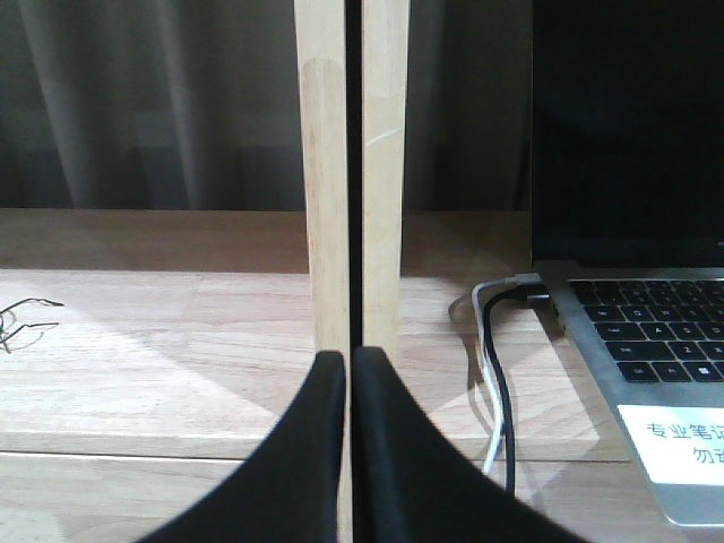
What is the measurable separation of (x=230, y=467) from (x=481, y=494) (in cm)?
28.1

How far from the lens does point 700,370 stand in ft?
1.089

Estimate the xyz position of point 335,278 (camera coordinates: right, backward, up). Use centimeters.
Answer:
(-0.6, -25.9, -1.4)

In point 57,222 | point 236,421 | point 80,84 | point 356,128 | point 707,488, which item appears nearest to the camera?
point 356,128

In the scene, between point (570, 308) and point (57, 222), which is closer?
point (570, 308)

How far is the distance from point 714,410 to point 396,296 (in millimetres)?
192

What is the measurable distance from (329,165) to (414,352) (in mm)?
181

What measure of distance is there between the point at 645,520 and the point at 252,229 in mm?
375

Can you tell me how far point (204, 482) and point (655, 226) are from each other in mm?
375

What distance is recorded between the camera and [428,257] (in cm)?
48.1

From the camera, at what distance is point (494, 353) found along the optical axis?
1.130 ft

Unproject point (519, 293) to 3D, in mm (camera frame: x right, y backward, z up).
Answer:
(125, -408, -33)

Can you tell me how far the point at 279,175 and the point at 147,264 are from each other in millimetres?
222

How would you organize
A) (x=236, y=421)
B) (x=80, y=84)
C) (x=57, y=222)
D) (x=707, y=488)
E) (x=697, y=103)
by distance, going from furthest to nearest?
(x=80, y=84) → (x=57, y=222) → (x=697, y=103) → (x=236, y=421) → (x=707, y=488)

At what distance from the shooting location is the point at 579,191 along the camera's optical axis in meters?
0.436

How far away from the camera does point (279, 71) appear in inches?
23.39

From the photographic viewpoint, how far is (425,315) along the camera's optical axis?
0.407 metres

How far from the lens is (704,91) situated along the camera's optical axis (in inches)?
16.88

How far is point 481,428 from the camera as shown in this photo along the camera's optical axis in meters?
0.312

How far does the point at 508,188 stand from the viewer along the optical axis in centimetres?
62.6

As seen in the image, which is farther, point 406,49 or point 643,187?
point 643,187

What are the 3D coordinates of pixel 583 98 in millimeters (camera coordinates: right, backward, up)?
(180, -430, 115)

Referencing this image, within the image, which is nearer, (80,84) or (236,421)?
(236,421)
